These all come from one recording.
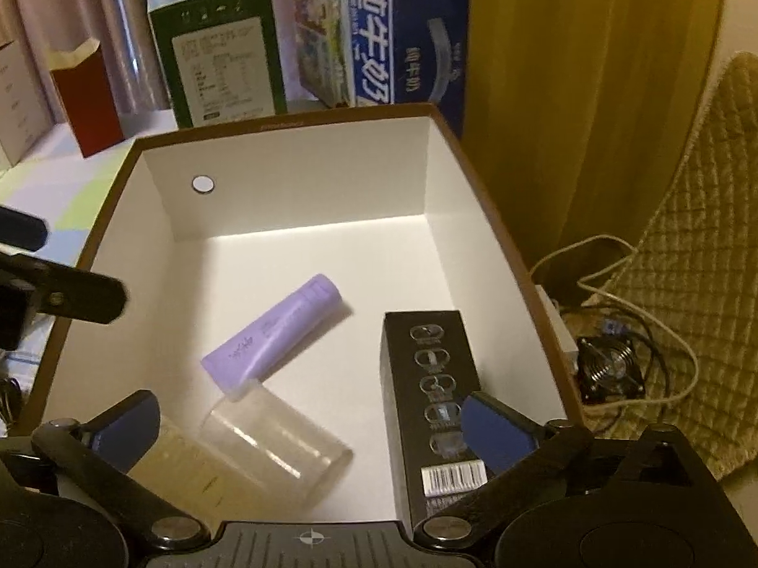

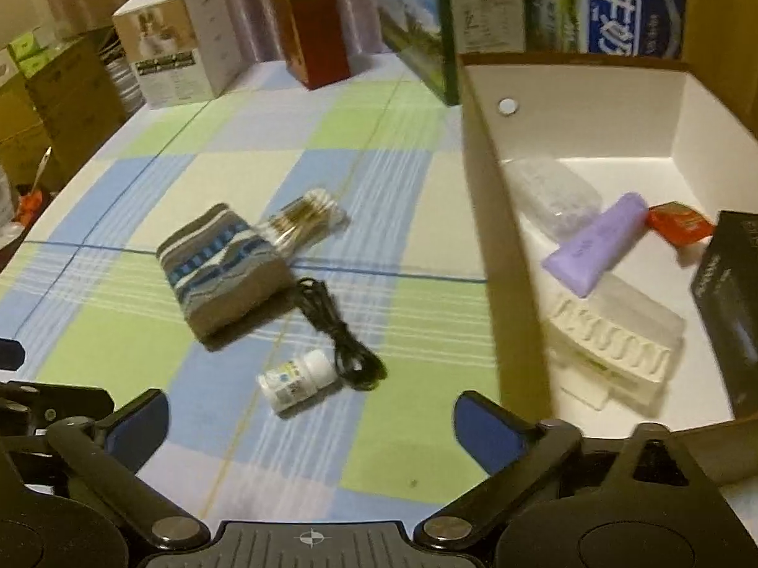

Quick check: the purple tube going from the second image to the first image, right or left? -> left
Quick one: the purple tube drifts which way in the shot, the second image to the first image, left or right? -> left
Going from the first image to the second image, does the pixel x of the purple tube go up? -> yes
